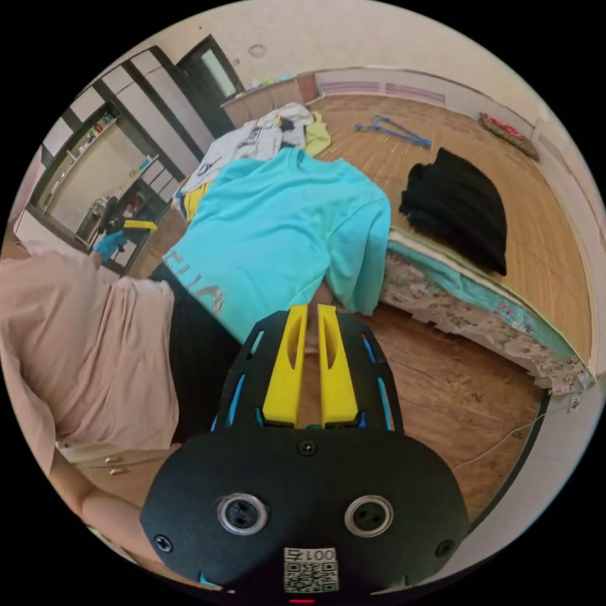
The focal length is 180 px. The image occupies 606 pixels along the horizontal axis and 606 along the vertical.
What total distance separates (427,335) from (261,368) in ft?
3.085

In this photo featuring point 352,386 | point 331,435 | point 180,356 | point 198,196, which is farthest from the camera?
point 198,196

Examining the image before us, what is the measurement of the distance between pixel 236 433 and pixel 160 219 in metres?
3.549

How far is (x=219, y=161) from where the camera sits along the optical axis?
61.5 cm

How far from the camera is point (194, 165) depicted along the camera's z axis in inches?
82.53

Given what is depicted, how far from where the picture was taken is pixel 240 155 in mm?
584

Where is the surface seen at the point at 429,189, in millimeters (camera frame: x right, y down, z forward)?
(280, -264, 285)

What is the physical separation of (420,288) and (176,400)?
0.597m

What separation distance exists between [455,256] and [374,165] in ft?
1.299

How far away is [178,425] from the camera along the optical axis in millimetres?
212

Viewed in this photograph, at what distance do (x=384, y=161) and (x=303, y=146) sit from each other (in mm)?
342

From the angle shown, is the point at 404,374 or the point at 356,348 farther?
the point at 404,374

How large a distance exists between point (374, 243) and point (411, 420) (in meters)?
0.815

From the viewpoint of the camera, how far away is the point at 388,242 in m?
0.366

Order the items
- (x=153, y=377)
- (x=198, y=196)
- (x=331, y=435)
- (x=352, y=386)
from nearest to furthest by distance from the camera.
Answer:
(x=331, y=435)
(x=352, y=386)
(x=153, y=377)
(x=198, y=196)

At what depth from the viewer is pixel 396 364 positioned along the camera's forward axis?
760 millimetres

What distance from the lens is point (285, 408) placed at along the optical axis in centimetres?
6.0

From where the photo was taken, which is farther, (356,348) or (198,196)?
(198,196)

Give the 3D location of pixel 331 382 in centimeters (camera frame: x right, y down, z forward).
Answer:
(1.1, 3.2, 6.9)

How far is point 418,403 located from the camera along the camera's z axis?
0.667 m

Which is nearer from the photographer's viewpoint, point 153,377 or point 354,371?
point 354,371

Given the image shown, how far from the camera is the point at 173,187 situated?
2071 millimetres

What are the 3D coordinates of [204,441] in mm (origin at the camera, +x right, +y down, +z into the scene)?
(-33, 44, 43)
